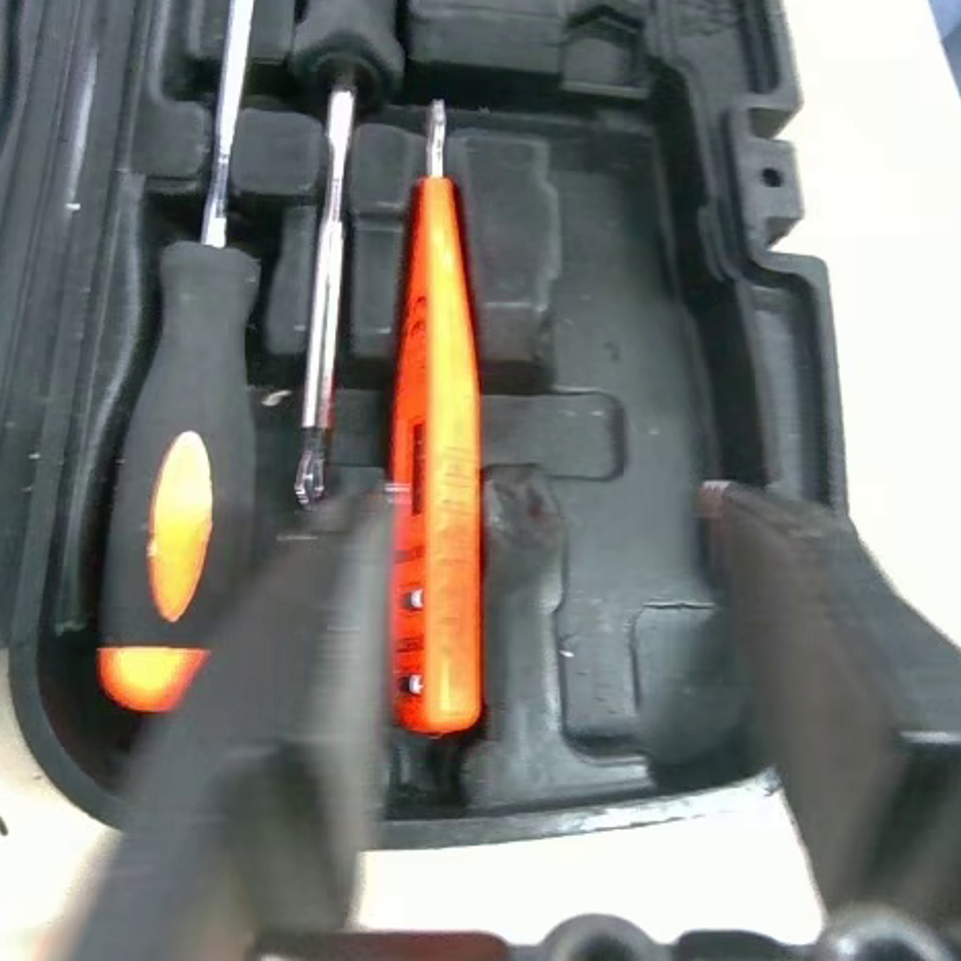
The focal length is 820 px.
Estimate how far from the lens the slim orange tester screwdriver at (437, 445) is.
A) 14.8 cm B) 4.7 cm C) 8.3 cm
A
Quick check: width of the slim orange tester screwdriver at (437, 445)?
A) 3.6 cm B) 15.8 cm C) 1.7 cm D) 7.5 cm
C
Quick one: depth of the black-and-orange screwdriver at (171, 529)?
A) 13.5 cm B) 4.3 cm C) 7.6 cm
A
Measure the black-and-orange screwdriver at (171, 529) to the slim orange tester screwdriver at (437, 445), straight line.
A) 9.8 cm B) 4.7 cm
B
